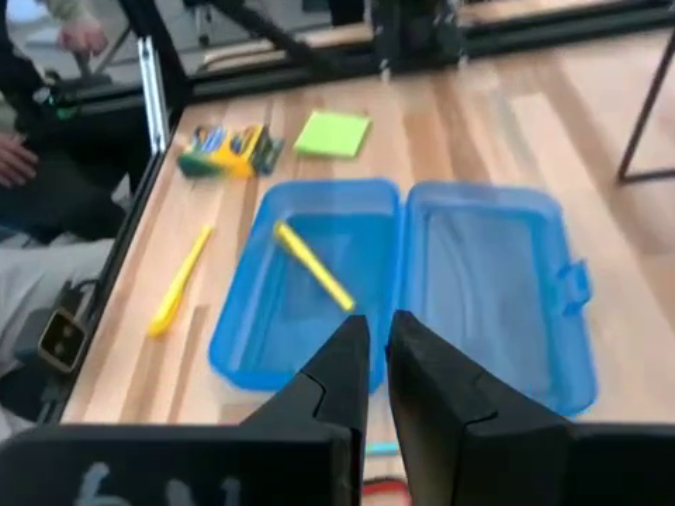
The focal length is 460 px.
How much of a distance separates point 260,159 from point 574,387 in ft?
1.336

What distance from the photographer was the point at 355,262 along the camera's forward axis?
43.8 cm

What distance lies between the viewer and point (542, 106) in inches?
21.63

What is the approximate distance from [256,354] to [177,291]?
11.1cm

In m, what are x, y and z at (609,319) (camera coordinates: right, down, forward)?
(0.212, 0.052, 0.356)

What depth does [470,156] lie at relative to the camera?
510 mm

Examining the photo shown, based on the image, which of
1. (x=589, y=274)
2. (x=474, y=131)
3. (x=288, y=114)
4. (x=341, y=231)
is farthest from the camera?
(x=288, y=114)

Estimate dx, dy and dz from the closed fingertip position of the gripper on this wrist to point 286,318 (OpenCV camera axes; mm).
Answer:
(-55, 39, 298)

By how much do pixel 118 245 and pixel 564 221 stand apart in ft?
1.524

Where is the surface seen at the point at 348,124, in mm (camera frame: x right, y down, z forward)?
(13, -162, 577)

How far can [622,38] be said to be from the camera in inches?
24.23

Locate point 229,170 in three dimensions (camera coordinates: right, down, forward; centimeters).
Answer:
(-12.9, -9.9, 54.8)

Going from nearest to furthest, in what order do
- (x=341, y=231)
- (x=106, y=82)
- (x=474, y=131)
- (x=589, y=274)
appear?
(x=589, y=274)
(x=341, y=231)
(x=474, y=131)
(x=106, y=82)

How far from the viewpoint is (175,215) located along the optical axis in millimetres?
527

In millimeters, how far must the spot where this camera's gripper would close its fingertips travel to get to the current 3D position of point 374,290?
303

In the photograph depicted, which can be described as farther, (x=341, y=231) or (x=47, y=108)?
(x=47, y=108)

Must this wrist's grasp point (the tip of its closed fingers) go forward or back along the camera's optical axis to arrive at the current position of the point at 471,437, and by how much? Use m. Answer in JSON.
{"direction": "back", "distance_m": 0.050}

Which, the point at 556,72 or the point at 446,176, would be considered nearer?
the point at 446,176

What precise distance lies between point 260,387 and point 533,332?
0.711 feet

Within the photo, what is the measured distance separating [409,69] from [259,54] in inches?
9.52

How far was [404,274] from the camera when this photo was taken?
16.20 inches

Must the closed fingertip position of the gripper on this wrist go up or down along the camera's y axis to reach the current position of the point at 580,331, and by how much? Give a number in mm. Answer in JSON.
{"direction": "down", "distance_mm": 40}

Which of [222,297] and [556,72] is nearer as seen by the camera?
[222,297]

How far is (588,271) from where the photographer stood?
387mm

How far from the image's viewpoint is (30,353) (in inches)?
14.39

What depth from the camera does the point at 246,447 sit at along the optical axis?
3.4cm

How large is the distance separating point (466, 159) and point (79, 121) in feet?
1.950
